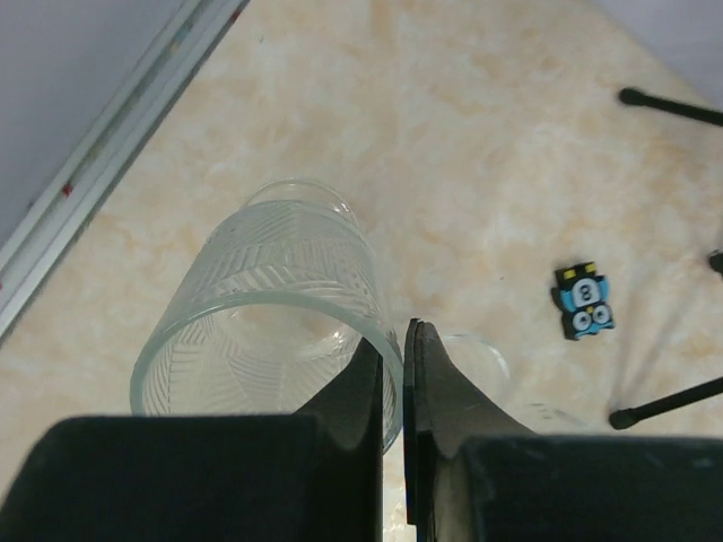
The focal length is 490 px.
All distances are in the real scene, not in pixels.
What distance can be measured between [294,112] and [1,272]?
25.8cm

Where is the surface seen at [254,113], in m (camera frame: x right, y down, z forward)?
(-0.090, -0.135, 0.426)

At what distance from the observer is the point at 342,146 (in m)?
0.437

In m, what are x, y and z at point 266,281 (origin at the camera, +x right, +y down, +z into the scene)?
(-0.023, 0.003, 0.120)

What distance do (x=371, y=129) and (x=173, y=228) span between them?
0.189m

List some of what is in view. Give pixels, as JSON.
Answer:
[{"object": "clear patterned wine glass", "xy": [267, 306]}]

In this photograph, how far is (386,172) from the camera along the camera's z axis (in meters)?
0.443

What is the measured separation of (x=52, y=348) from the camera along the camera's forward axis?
0.391m

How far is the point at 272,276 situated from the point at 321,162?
0.325 meters

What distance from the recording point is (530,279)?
1.518 feet

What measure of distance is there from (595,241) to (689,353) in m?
0.165

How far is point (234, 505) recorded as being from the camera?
0.102 feet

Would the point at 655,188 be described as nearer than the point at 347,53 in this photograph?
No

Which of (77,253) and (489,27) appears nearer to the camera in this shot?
(77,253)

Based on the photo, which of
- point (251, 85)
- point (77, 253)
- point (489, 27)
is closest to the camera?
point (77, 253)

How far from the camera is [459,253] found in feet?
1.480

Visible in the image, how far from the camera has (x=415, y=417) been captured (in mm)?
81

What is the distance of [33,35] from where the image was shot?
0.319 meters
